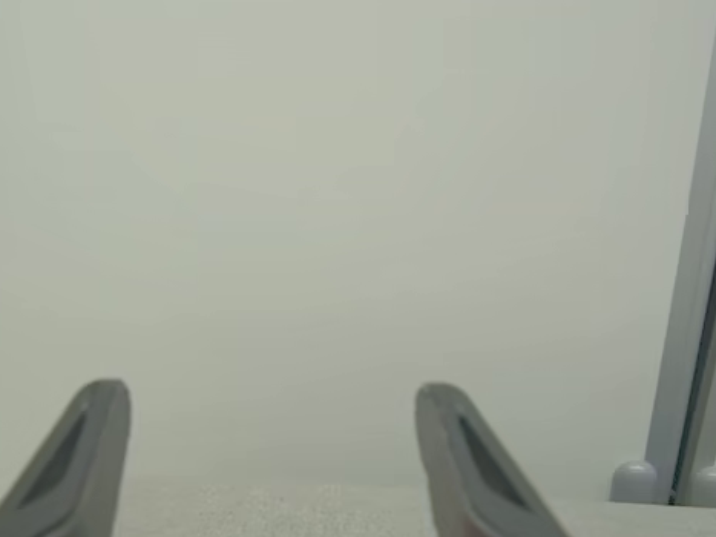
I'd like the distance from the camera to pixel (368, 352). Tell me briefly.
Pixel (368, 352) sits about 74.8 cm away.

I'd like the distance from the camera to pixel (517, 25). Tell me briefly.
Pixel (517, 25) sits about 65.7 cm away.

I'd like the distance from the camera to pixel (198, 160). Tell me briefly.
Pixel (198, 160) sits about 72.0 cm away.

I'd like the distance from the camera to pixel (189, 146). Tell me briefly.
Pixel (189, 146) sits about 71.7 cm away.

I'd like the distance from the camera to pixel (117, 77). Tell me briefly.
Pixel (117, 77) sits about 70.8 cm away.

